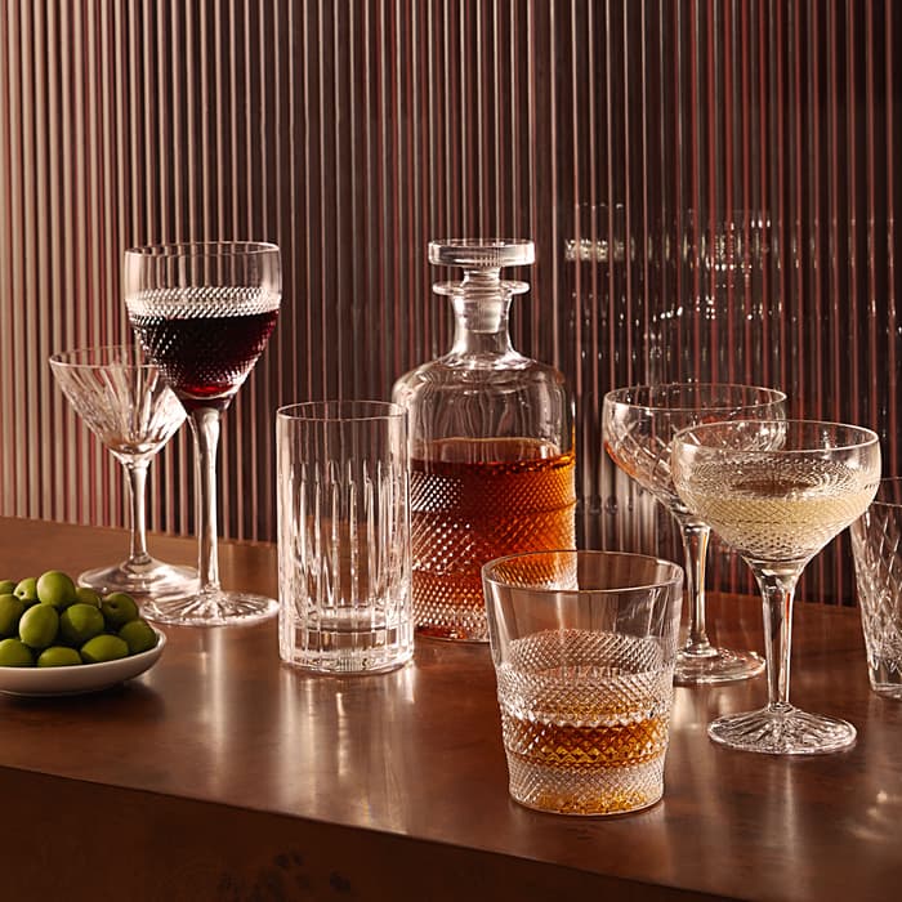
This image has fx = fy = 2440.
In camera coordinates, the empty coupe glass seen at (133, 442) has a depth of 5 feet.
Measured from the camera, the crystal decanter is 4 feet away.
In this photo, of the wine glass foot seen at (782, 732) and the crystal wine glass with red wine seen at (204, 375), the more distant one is the crystal wine glass with red wine.
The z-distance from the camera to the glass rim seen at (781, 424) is 4 feet.
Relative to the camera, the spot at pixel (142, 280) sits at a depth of 5 feet.
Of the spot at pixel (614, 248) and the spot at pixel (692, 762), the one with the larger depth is the spot at pixel (614, 248).
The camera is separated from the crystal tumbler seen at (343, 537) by 4 feet.
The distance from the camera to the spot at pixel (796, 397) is 5 feet.
